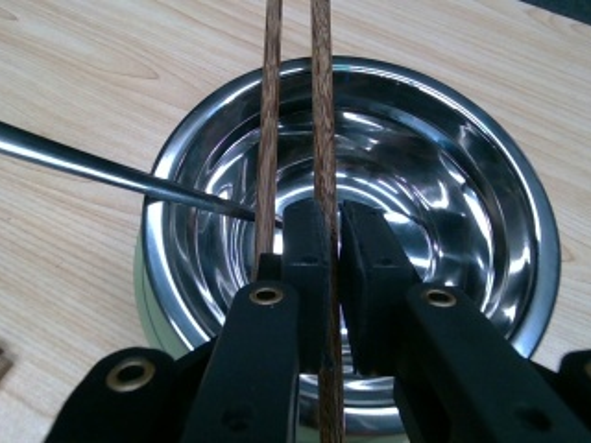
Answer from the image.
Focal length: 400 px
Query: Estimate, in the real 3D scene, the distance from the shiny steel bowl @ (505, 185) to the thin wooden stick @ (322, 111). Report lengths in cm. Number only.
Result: 7.4
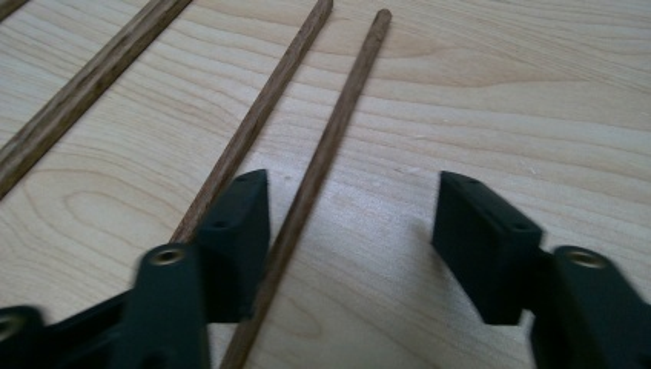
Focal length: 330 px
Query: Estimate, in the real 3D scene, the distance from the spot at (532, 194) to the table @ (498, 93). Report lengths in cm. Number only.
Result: 4.7
